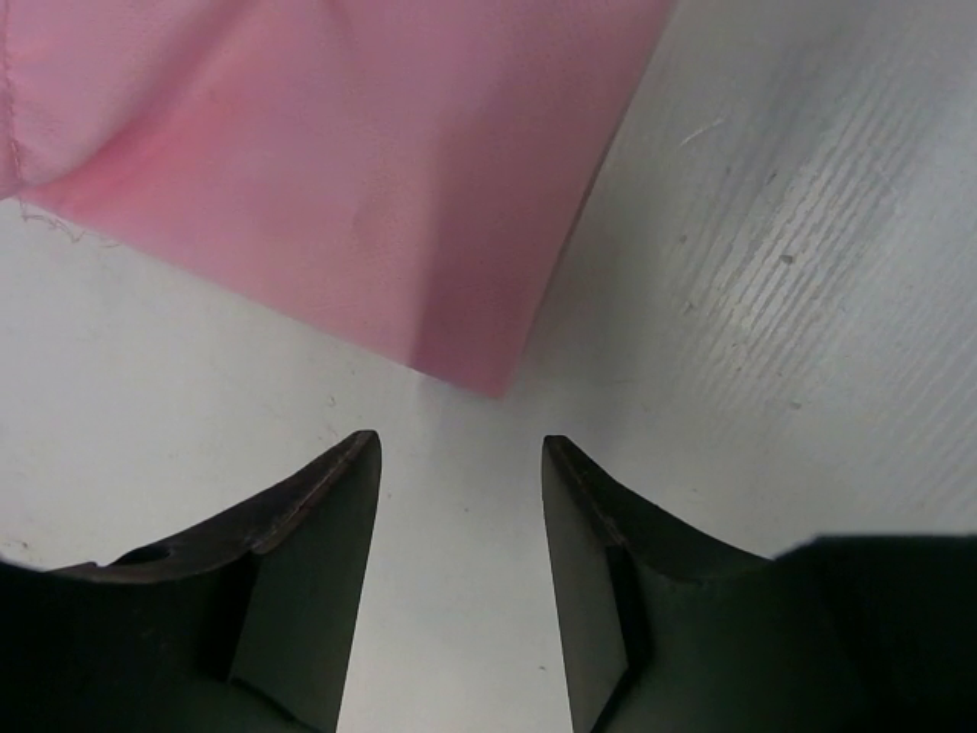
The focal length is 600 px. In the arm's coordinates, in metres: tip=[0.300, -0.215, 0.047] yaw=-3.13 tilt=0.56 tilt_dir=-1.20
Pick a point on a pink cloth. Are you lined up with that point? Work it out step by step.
Pink cloth: pixel (371, 167)
Where the gripper would land: (484, 399)
Error right in the image ~ -0.029 m
Error up in the image ~ 0.064 m
Image right, in the arm's axes = (cos(yaw), sin(yaw)) = (cos(-3.13), sin(-3.13)) = (-1.000, -0.012)
Image up, in the arm's axes = (-sin(yaw), cos(yaw)) = (0.012, -1.000)
Move = error right * image right + error up * image up = -0.029 * (-1.000, -0.012) + 0.064 * (0.012, -1.000) = (0.030, -0.064) m
New position = tip + move = (0.300, -0.215) + (0.030, -0.064) = (0.330, -0.279) m
Length of the move = sqrt(0.030**2 + (-0.064)**2) = 0.071 m
Lined up (within 0.02 m)? 0.071 >= 0.02, so no
